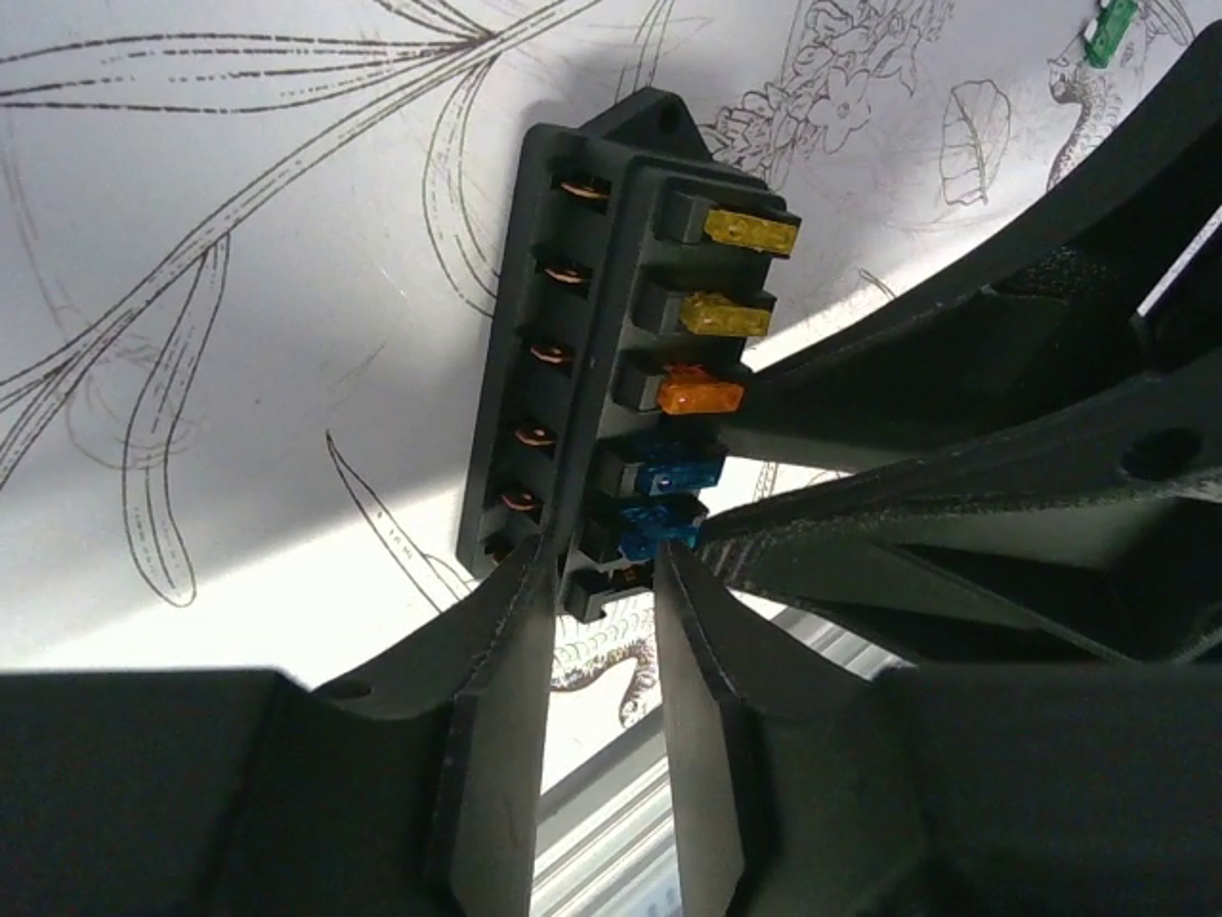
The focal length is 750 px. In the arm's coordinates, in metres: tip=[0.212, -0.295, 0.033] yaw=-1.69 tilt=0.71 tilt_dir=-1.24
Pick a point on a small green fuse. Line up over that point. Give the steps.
Small green fuse: at (1104, 33)
Where the gripper would land: (580, 551)
Gap right in the picture ≈ 0.218 m
Gap up in the picture ≈ 0.080 m
Picture right, in the arm's axes = (cos(yaw), sin(yaw)) = (cos(-1.69), sin(-1.69)) = (-0.119, -0.993)
Picture up, in the arm's axes = (-sin(yaw), cos(yaw)) = (0.993, -0.119)
Move = gap right × picture right + gap up × picture up = 0.218 × (-0.119, -0.993) + 0.080 × (0.993, -0.119) = (0.053, -0.226) m
New position = tip + move = (0.212, -0.295) + (0.053, -0.226) = (0.265, -0.521) m
Distance to move = √(0.053² + (-0.226)²) = 0.232 m
Already lined up (within 0.02 m)? 0.232 ≥ 0.02, so no
